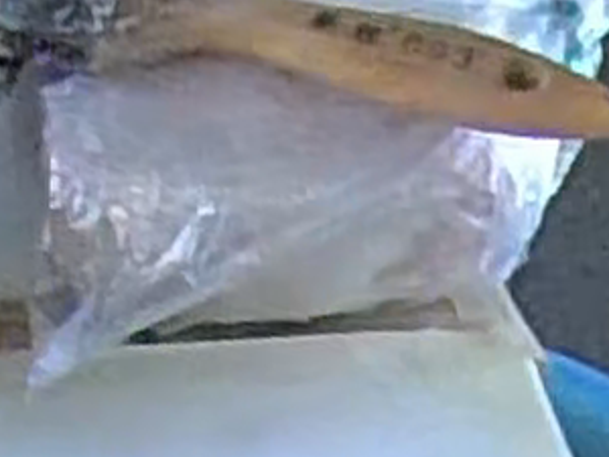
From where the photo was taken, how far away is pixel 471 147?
14.82 inches

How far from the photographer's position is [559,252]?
0.520 meters

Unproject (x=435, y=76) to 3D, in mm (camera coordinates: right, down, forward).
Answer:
(30, -34, 362)

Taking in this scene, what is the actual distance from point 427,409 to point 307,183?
2.48 inches

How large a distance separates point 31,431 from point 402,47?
0.121m

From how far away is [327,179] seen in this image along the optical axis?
14.42 inches

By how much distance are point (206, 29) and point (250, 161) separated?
33mm

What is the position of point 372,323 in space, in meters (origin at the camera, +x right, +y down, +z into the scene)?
(0.017, 0.024, 0.401)

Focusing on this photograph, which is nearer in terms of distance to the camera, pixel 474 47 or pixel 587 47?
pixel 474 47

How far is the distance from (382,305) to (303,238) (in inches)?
1.56

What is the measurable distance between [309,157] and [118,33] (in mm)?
52

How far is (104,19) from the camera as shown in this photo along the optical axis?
36.5 cm

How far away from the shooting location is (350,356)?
0.392 metres

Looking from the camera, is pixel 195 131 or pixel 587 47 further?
pixel 587 47

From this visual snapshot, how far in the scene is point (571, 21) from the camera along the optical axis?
16.51 inches

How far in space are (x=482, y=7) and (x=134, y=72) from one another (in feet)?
0.311

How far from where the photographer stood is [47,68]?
14.61 inches

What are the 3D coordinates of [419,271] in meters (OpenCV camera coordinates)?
(0.028, 0.010, 0.391)

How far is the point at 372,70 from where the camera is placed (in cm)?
36.3

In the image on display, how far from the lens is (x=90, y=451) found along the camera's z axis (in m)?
0.359
